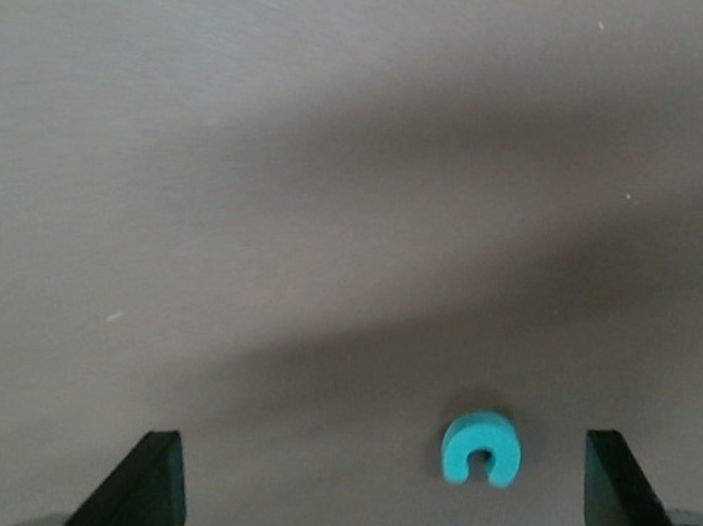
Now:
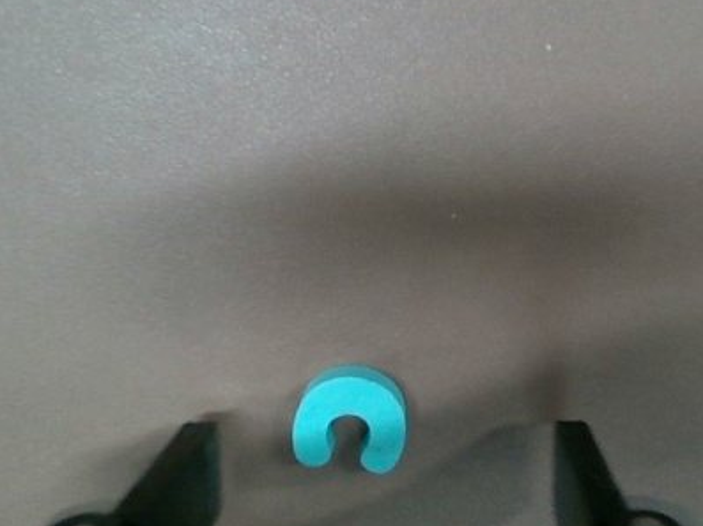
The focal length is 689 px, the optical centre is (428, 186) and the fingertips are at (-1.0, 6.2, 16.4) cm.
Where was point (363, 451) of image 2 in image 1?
[491, 471]
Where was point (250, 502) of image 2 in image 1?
[411, 499]
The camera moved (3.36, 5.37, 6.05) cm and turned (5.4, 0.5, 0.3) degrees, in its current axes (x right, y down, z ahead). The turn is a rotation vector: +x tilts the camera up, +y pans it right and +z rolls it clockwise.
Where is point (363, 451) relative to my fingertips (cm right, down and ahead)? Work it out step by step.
In image 1: (491, 471)
Lens distortion: small
Without the rotation = (491, 471) rotated by (-5.4, -0.5, -0.3) degrees = (489, 550)
Parallax in x = 489 - 363 = 126 px
Pixels from centre = 489 - 428 = 61 px
Depth = (focal length * move right - pixels from centre * move ahead) / parallax = (689 * 3.36 - 61 * 6.05) / 126 = (2315.04 - 369.05) / 126 = 1945.99 / 126 = 15.4 cm
Right of the camera = (x - centre x) * depth / focal length = (363 - 428) * 15.4 / 689 = -1.5 cm
Down from the camera = (y - centre y) * depth / focal length = (451 - 186) * 15.4 / 689 = 5.9 cm
Offset = (right, down, depth) - fingertips = (-1.5, 5.9, 15.4) - (-1.0, 6.2, 16.4) = (-0.5, -0.3, -1.0) cm
Between the fingers? yes
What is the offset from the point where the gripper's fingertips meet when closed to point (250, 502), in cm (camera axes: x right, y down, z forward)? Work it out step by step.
In image 1: (411, 499)
Lens distortion: small
Without the rotation = (411, 499) rotated by (-5.4, -0.5, -0.3) degrees = (406, 581)
Parallax in x = 406 - 250 = 156 px
Pixels from centre = 406 - 428 = -22 px
Depth = (focal length * move right - pixels from centre * move ahead) / parallax = (689 * 3.36 - (-22) * 6.05) / 156 = (2315.04 - (-133.1)) / 156 = 2448.14 / 156 = 15.7 cm
Right of the camera = (x - centre x) * depth / focal length = (250 - 428) * 15.7 / 689 = -4.1 cm
Down from the camera = (y - centre y) * depth / focal length = (502 - 186) * 15.7 / 689 = 7.2 cm
Offset = (right, down, depth) - fingertips = (-4.1, 7.2, 15.7) - (-1.0, 6.2, 16.4) = (-3.1, 1.0, -0.7) cm
Between the fingers? maybe
